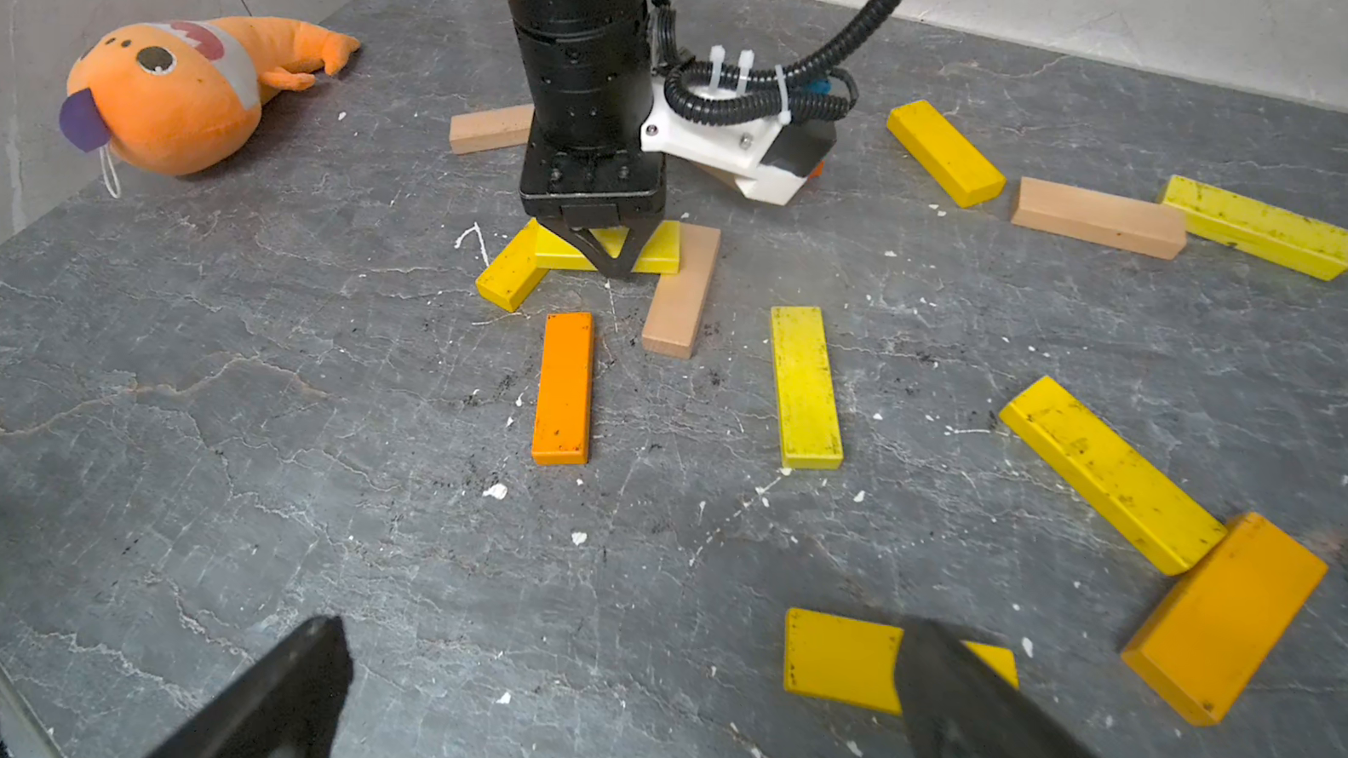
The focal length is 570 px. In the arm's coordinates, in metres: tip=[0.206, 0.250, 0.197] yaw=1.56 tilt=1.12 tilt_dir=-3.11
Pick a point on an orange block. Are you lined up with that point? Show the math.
Orange block: pixel (563, 385)
Going straight down, the gripper lands at: (670, 732)
Gap right in the picture: about -0.056 m
Gap up in the picture: about 0.151 m
Picture right, in the arm's axes = (cos(yaw), sin(yaw)) = (cos(1.56), sin(1.56)) = (0.011, 1.000)
Picture up, in the arm's axes = (-sin(yaw), cos(yaw)) = (-1.000, 0.011)
Move = gap right * picture right + gap up * picture up = -0.056 * (0.011, 1.000) + 0.151 * (-1.000, 0.011) = (-0.152, -0.054) m
Goal = tip + move = (0.206, 0.250) + (-0.152, -0.054) = (0.054, 0.196) m
Distance to move = sqrt((-0.152)^2 + (-0.054)^2) = 0.161 m
Lined up (within 0.02 m)? 0.161 >= 0.02, so no
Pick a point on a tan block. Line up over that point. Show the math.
Tan block: pixel (685, 292)
Going straight down, the gripper lands at: (670, 732)
Gap right in the picture: about 0.016 m
Gap up in the picture: about 0.208 m
Picture right, in the arm's axes = (cos(yaw), sin(yaw)) = (cos(1.56), sin(1.56)) = (0.011, 1.000)
Picture up, in the arm's axes = (-sin(yaw), cos(yaw)) = (-1.000, 0.011)
Move = gap right * picture right + gap up * picture up = 0.016 * (0.011, 1.000) + 0.208 * (-1.000, 0.011) = (-0.208, 0.018) m
Goal = tip + move = (0.206, 0.250) + (-0.208, 0.018) = (-0.002, 0.268) m
Distance to move = sqrt((-0.208)^2 + 0.018^2) = 0.209 m
Lined up before the move (within 0.02 m)? 0.209 >= 0.02, so no
